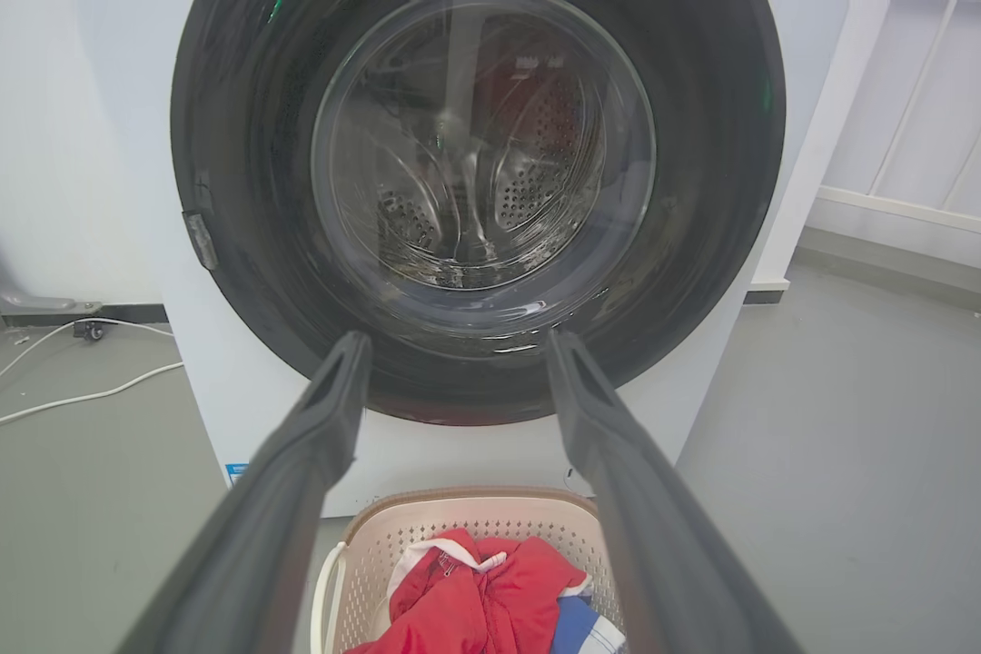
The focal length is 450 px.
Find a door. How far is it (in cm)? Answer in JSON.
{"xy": [264, 226], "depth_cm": 37.4}
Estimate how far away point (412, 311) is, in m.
0.469
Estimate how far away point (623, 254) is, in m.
0.436
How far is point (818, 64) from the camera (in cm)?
37.2
